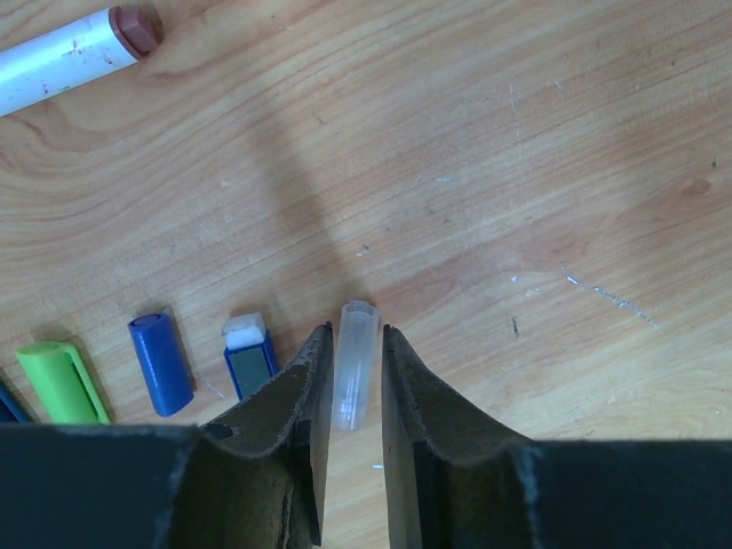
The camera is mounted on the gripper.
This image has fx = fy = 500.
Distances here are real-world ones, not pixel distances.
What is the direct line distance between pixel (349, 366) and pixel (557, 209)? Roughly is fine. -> roughly 0.08m
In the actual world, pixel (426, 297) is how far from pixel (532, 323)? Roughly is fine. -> Straight line: 0.04m.
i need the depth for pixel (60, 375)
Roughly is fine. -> Maybe 0.15m.
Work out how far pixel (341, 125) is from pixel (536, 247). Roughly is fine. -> It comes to 0.07m.
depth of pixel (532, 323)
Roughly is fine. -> Maybe 0.17m.
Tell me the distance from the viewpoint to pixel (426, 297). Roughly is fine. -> About 0.16m from the camera.
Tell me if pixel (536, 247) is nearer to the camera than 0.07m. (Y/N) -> N
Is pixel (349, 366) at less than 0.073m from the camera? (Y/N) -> N
